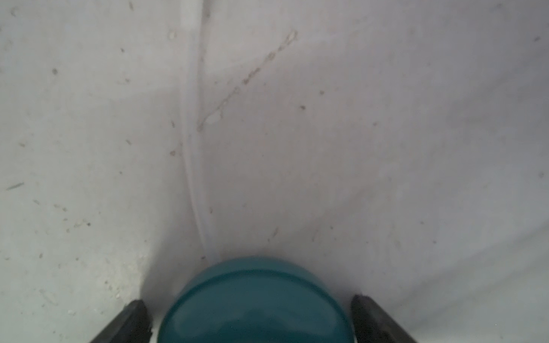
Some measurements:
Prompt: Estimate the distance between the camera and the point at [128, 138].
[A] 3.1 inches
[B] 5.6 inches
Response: [A] 3.1 inches

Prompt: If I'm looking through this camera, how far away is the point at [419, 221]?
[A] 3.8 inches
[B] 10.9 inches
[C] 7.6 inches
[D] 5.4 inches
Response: [A] 3.8 inches

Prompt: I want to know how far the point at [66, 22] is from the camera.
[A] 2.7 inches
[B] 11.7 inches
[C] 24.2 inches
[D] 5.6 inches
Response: [A] 2.7 inches

